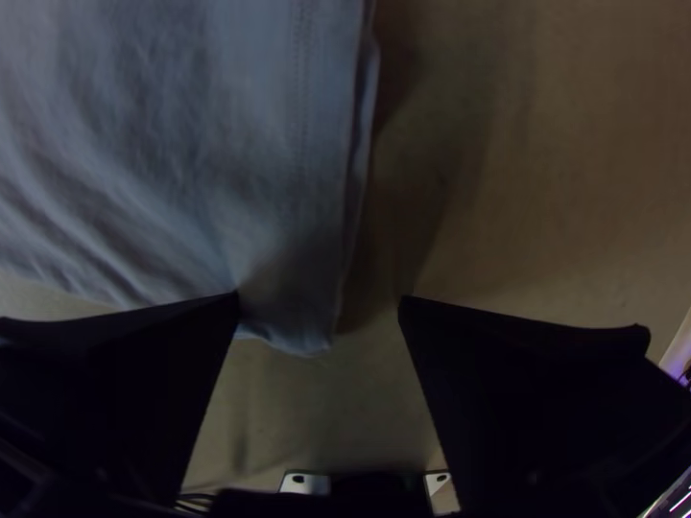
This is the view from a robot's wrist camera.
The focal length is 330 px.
Q: How much distance separates the camera from the spot at pixel (566, 65)? A rough figure will do.
A: 0.08 m
Q: Along the viewing direction, how far away is the spot at pixel (354, 20)? A rough figure will do.
A: 0.07 m
Q: the depth at the spot at pixel (566, 220)? A rough figure will do.
A: 0.11 m
Q: Need depth of the spot at pixel (541, 338) from the camera. A rough figure will do.
A: 0.06 m
Q: If you stretched a string from the spot at pixel (354, 20) straight to the spot at pixel (566, 220), how long would it be? A rough figure will do.
A: 0.11 m
